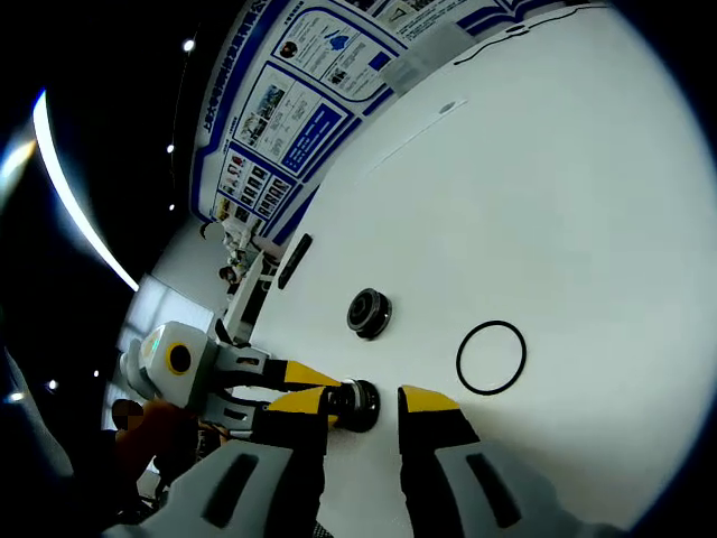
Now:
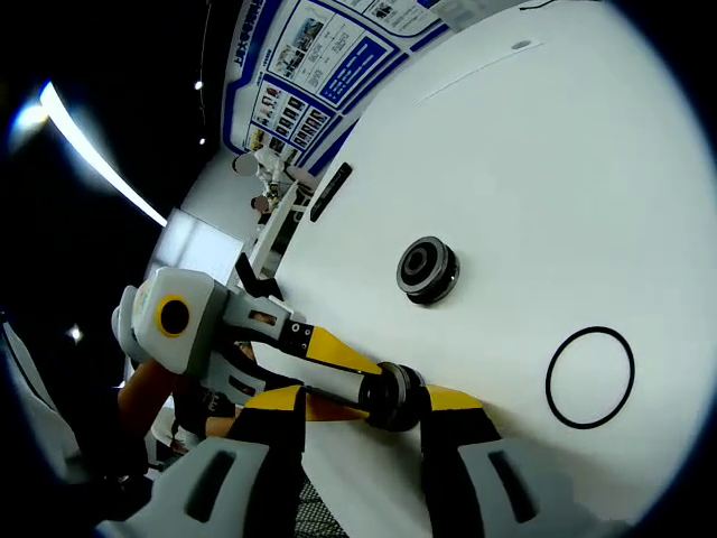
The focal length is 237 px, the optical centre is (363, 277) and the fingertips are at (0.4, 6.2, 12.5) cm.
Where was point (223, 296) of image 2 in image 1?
[214, 348]
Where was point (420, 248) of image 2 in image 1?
[361, 297]
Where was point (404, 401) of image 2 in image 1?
[359, 406]
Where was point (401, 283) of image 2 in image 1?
[350, 324]
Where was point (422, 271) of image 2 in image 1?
[363, 313]
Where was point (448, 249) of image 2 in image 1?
[381, 295]
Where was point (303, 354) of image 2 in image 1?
[280, 382]
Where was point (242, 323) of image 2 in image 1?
[231, 367]
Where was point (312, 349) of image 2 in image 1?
[288, 375]
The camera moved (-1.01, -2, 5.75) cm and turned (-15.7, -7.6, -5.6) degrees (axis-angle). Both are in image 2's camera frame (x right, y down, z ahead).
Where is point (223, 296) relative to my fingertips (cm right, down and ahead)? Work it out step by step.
In image 1: (214, 348)
Lens distortion: too large to triangulate
Depth ≈ 14.8 cm
Right of the camera ≈ -10.0 cm
Down from the camera ≈ 1.3 cm
From the fingertips = (right, down, depth) - fingertips = (-10.0, 1.3, 14.8) - (0.4, 6.2, 12.5) = (-10.4, -4.9, 2.3) cm
Between the fingers? no
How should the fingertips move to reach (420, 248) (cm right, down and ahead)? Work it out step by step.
In image 1: (361, 297)
Lens distortion: small
Corrected for the turn = (361, 297) rotated by (15.7, 7.6, 5.6) degrees = (394, 233)
Parallax in x = 394 - 420 = -26 px
Pixels from centre = 394 - 363 = 31 px
Depth = (focal length × move right - pixels from centre × move ahead) / parallax = (237 × (-1.01) - 31 × 5.75) / (-26) = (-239.37 - 178.25) / (-26) = -417.62 / (-26) = 16.1 cm
Right of the camera ≈ 4.0 cm
Down from the camera ≈ -2.0 cm
From the fingertips = (right, down, depth) - fingertips = (4.0, -2.0, 16.1) - (0.4, 6.2, 12.5) = (3.6, -8.2, 3.6) cm
Between the fingers? no
